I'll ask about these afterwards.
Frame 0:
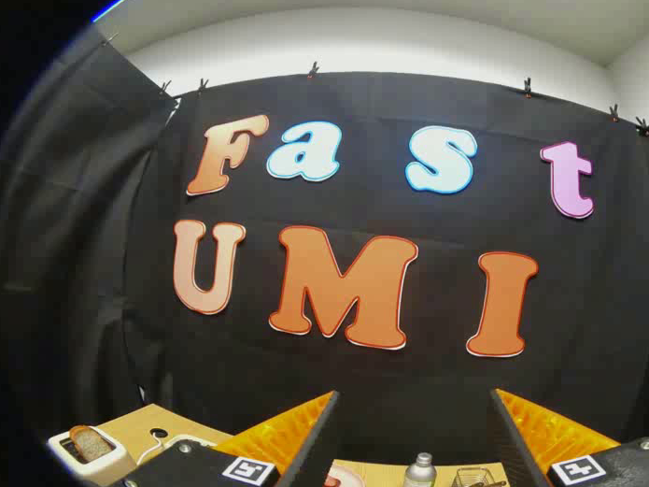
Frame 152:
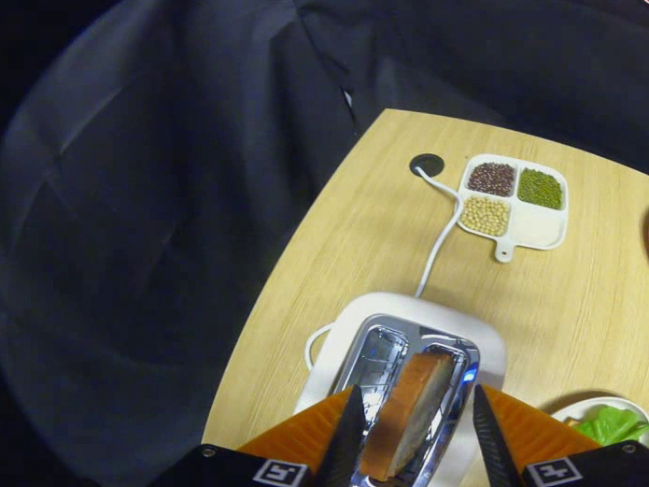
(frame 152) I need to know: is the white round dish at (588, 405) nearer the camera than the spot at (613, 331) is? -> yes
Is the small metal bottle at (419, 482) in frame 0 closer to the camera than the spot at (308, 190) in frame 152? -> yes
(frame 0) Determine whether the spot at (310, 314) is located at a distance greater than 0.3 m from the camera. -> yes
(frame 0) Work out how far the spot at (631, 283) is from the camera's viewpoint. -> 0.526 m
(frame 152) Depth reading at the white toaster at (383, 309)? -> 0.208 m
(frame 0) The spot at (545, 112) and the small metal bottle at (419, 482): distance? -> 1.181 m
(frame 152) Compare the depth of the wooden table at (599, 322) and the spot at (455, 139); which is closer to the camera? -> the wooden table at (599, 322)
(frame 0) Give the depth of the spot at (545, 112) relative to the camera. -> 0.703 m
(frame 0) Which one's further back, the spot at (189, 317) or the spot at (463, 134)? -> the spot at (189, 317)
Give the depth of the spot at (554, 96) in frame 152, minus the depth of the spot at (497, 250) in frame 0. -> -0.267 m
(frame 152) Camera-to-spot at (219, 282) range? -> 0.857 m
